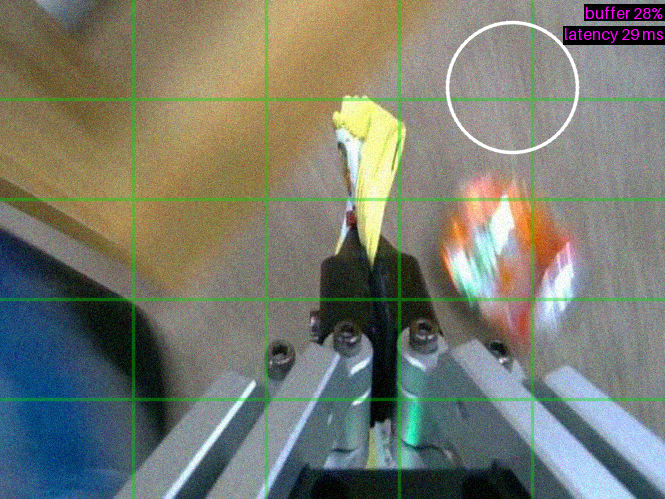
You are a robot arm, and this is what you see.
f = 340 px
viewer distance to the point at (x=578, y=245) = 34.3cm
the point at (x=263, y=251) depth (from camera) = 42.9cm
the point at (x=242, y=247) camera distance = 44.2cm
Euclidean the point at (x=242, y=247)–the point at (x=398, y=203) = 20.7cm
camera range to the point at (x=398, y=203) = 43.0cm
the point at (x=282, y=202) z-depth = 43.8cm
